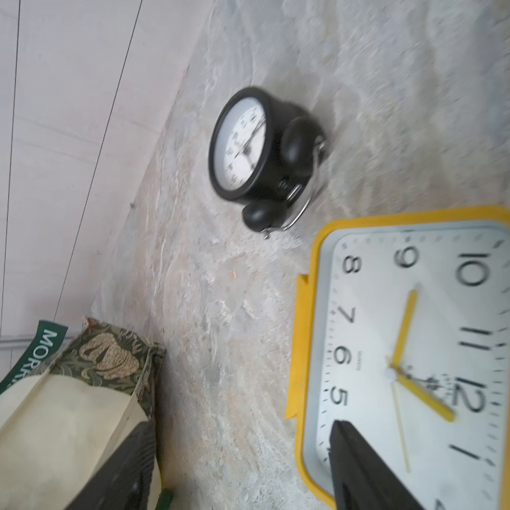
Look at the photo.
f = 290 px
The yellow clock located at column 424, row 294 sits 5 inches from the gripper's fingertips.
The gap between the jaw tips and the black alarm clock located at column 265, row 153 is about 7 inches.
